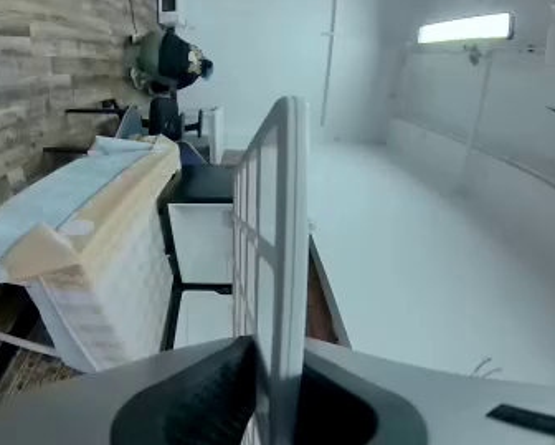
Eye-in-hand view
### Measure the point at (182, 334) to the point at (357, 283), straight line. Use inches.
30.2in

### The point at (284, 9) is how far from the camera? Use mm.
2529mm

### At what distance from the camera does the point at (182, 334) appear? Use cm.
83.4cm

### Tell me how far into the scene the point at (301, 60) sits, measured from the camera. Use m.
2.890m

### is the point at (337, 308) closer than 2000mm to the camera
yes

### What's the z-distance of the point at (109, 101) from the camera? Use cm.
152.2cm

